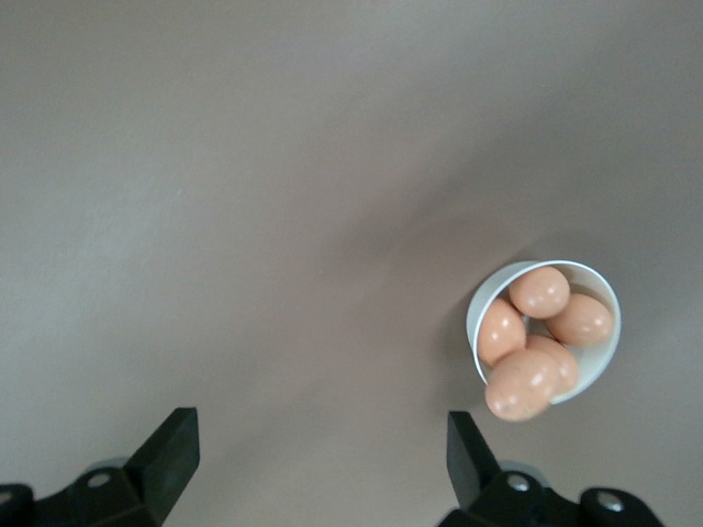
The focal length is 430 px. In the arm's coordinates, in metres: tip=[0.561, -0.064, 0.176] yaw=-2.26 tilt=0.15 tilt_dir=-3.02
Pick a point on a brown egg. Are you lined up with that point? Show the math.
Brown egg: at (501, 332)
Going straight down, the gripper lands at: (313, 292)
Gap right in the image ≈ 0.140 m
Gap up in the image ≈ -0.026 m
Image right, in the arm's axes = (cos(yaw), sin(yaw)) = (cos(-2.26), sin(-2.26)) = (-0.636, -0.772)
Image up, in the arm's axes = (-sin(yaw), cos(yaw)) = (0.772, -0.636)
Move = gap right · image right + gap up · image up = 0.140 · (-0.636, -0.772) + (-0.026) · (0.772, -0.636) = (-0.109, -0.092) m
Target = tip + move = (0.561, -0.064) + (-0.109, -0.092) = (0.452, -0.156) m
Length of the move = √((-0.109)² + (-0.092)²) = 0.143 m
Lined up (within 0.02 m)? 0.143 ≥ 0.02, so no
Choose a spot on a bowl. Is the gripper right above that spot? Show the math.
Bowl: at (584, 279)
Going straight down, the gripper lands at: (313, 292)
Gap right in the image ≈ 0.211 m
Gap up in the image ≈ 0.010 m
Image right, in the arm's axes = (cos(yaw), sin(yaw)) = (cos(-2.26), sin(-2.26)) = (-0.636, -0.772)
Image up, in the arm's axes = (-sin(yaw), cos(yaw)) = (0.772, -0.636)
Move = gap right · image right + gap up · image up = 0.211 · (-0.636, -0.772) + 0.010 · (0.772, -0.636) = (-0.126, -0.169) m
Target = tip + move = (0.561, -0.064) + (-0.126, -0.169) = (0.435, -0.233) m
Length of the move = √((-0.126)² + (-0.169)²) = 0.211 m
Lined up (within 0.02 m)? 0.211 ≥ 0.02, so no
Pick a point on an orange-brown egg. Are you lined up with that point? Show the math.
Orange-brown egg: at (540, 343)
Going straight down, the gripper lands at: (313, 292)
Gap right in the image ≈ 0.179 m
Gap up in the image ≈ -0.041 m
Image right, in the arm's axes = (cos(yaw), sin(yaw)) = (cos(-2.26), sin(-2.26)) = (-0.636, -0.772)
Image up, in the arm's axes = (-sin(yaw), cos(yaw)) = (0.772, -0.636)
Move = gap right · image right + gap up · image up = 0.179 · (-0.636, -0.772) + (-0.041) · (0.772, -0.636) = (-0.145, -0.112) m
Target = tip + move = (0.561, -0.064) + (-0.145, -0.112) = (0.416, -0.176) m
Length of the move = √((-0.145)² + (-0.112)²) = 0.183 m
Lined up (within 0.02 m)? 0.183 ≥ 0.02, so no
